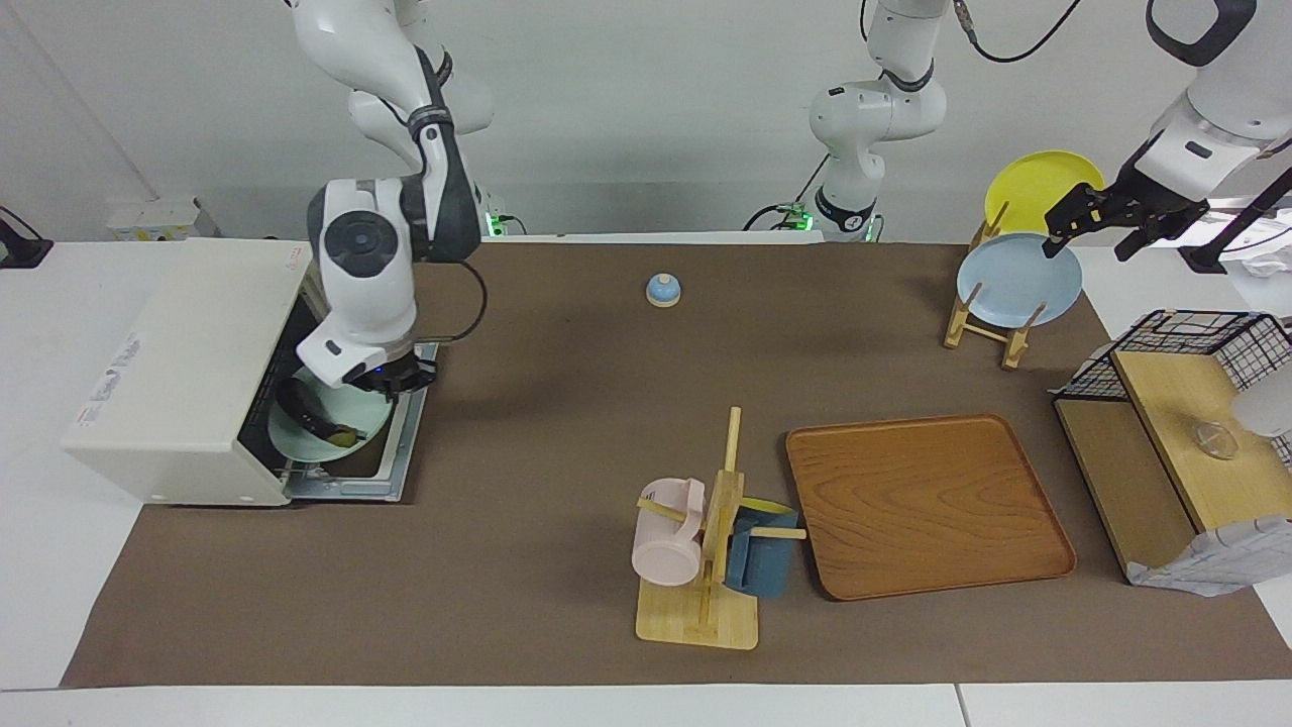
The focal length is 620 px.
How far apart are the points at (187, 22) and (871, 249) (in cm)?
163.8
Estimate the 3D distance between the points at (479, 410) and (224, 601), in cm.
42.2
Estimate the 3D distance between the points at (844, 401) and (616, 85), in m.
1.067
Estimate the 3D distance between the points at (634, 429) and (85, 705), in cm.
77.5
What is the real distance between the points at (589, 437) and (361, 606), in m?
0.391
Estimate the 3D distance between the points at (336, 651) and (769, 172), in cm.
162.8
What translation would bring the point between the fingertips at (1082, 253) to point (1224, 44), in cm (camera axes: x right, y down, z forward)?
-3.3, -14.1, -22.2
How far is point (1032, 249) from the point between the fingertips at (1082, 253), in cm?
29.0
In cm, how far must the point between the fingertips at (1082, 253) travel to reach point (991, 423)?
34.4
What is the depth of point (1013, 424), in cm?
100.9
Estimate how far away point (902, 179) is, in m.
1.916
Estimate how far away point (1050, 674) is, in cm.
79.9
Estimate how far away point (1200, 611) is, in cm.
85.4
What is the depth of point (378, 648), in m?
0.803
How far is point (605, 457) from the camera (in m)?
0.968
